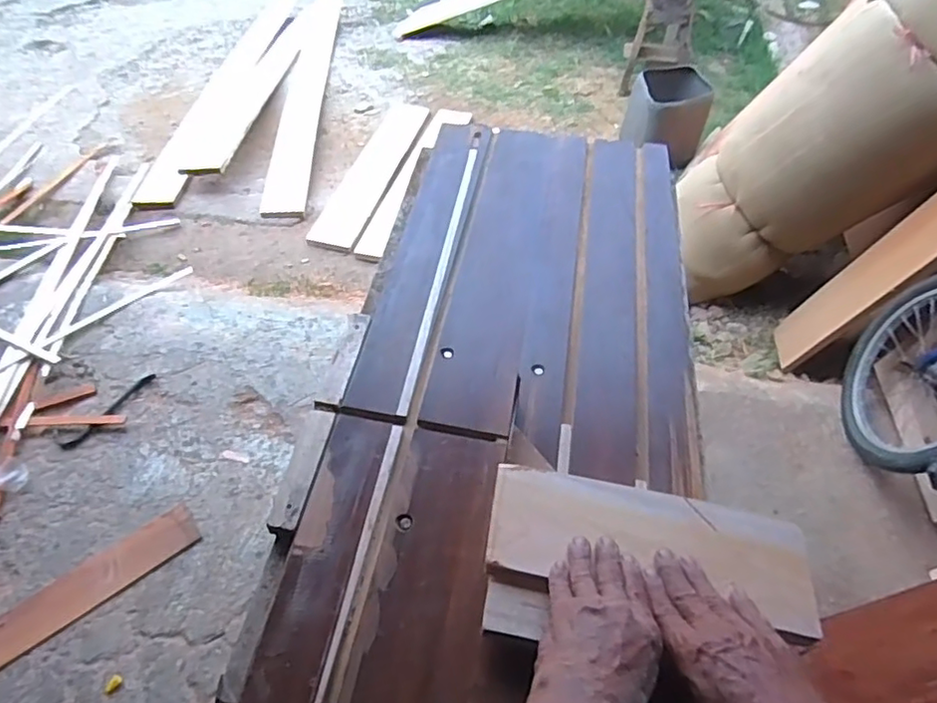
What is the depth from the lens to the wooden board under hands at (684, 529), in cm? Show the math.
Edges: (485, 547), (816, 594)
Physical size parallel to the image plane ≈ 29.8 cm
Apparent size = √((816 − 485)² + (594 − 547)²) = 334 px
Focal length ≈ 610 px
Depth = focal length × physical size ÷ apparent size = 610 × 29.8 ÷ 334 = 54.4 cm
